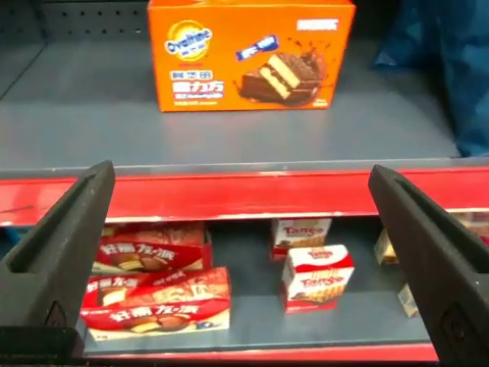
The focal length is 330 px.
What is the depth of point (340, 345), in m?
0.567
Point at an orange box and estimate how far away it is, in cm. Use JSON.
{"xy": [250, 52], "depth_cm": 30.6}
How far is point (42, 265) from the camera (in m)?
0.079
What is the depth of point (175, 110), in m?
0.348
